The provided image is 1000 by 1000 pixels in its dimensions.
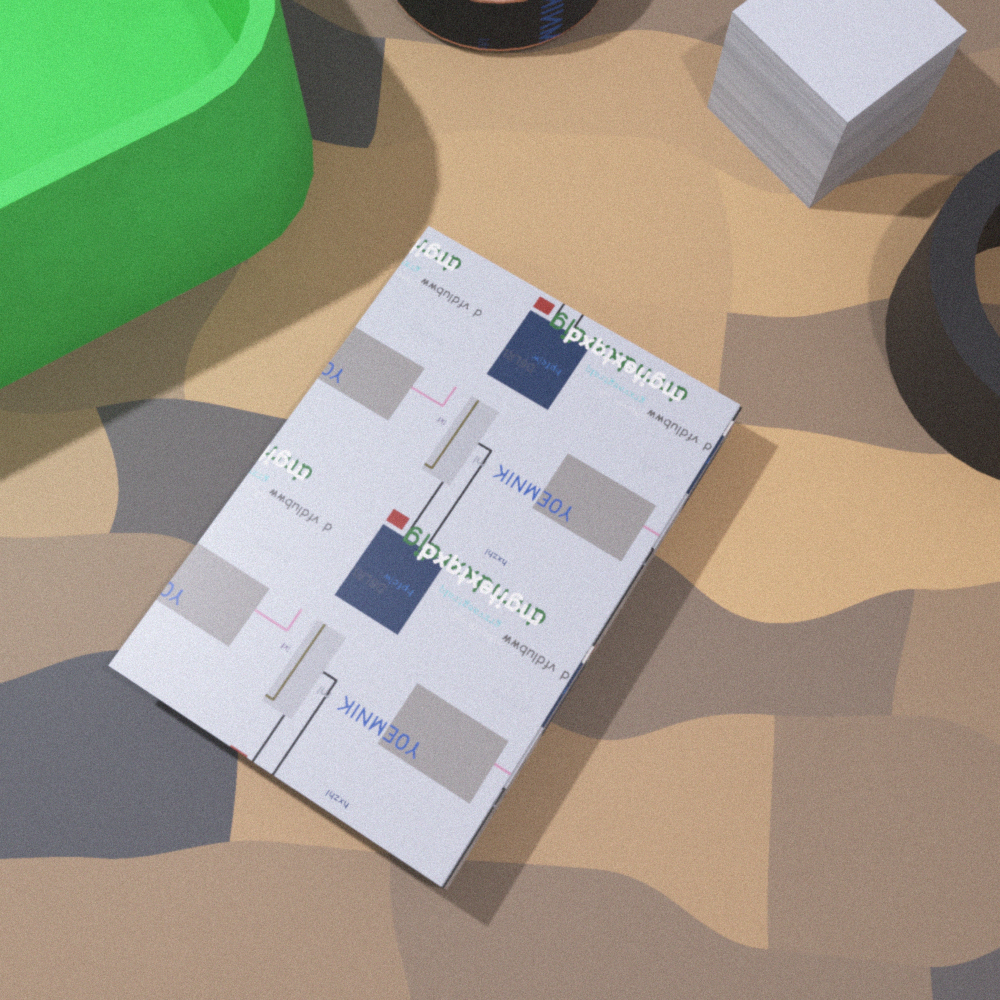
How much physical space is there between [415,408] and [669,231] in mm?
116

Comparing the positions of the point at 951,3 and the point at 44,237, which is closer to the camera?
the point at 44,237

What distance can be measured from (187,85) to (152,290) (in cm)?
8.5

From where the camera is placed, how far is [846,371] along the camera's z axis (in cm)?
44.4

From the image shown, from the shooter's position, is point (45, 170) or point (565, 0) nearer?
point (45, 170)

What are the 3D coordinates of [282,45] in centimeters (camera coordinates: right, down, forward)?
(-6.5, -13.5, 39.7)

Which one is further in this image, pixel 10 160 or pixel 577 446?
pixel 10 160

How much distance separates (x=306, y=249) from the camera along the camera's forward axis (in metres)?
0.457

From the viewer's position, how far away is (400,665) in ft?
1.280

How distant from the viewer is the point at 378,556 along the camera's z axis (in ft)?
1.312

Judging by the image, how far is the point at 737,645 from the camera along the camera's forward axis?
0.417 m

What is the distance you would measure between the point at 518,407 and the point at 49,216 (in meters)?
0.148

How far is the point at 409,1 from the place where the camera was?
0.471 meters

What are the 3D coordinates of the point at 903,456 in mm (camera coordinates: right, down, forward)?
(132, -14, 436)

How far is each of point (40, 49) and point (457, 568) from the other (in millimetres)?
249

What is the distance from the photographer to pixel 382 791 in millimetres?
379

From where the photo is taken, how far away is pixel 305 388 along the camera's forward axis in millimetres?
442
